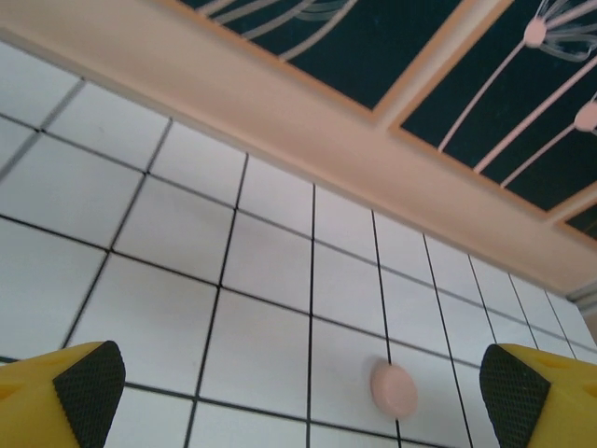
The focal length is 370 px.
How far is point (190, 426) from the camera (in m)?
0.27
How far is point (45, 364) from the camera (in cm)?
7.9
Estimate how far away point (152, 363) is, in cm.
27.8
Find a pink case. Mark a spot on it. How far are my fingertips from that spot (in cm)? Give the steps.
Where the fingertips would meet: at (302, 360), depth ≈ 9.4 cm
Pink case: at (394, 390), depth ≈ 35.3 cm
Forward = object depth - fingertip depth = 35.3 - 9.4 = 25.9 cm
Right of the fingertips ≈ 9.2 cm
Down from the fingertips ≈ 12.4 cm
Total distance = √(forward² + right² + down²) = √(25.9² + 9.2² + 12.4²) = 30.2 cm
